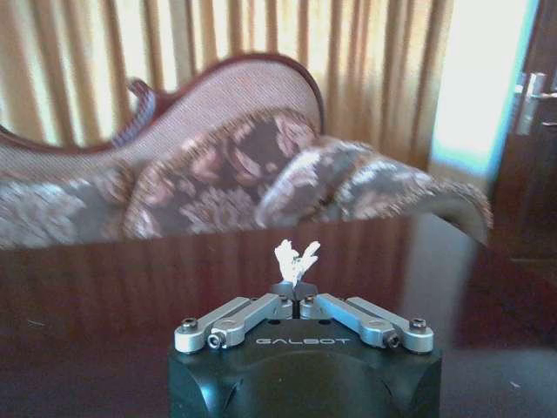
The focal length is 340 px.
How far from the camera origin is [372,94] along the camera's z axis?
2.152m

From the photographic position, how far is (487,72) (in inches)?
59.84

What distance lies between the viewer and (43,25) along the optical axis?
165.9 centimetres

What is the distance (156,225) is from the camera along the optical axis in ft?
4.064

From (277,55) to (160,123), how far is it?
582 mm

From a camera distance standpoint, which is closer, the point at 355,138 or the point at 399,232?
the point at 399,232

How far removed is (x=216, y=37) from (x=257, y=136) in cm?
93.8

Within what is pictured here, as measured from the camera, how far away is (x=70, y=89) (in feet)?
5.829

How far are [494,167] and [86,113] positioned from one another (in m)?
2.063

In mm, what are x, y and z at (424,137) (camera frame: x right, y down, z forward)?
(1041, -516, 2368)

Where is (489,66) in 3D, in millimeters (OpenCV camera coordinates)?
(957, -645, 1507)

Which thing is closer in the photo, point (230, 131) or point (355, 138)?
point (230, 131)

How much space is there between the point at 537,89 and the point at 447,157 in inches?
20.56

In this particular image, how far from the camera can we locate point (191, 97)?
1.431m

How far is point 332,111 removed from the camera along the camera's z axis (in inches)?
84.98

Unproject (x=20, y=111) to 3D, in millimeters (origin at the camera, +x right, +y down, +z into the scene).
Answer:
(-1330, -522, 1761)

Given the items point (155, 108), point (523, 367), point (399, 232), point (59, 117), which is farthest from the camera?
point (59, 117)

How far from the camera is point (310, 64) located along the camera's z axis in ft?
6.640

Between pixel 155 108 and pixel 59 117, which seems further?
pixel 59 117

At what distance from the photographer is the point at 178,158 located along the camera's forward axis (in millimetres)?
1269

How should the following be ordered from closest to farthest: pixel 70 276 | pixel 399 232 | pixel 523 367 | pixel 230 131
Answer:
pixel 523 367, pixel 70 276, pixel 399 232, pixel 230 131

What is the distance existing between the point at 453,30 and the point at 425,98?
0.587m

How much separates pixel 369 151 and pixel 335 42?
1.098m
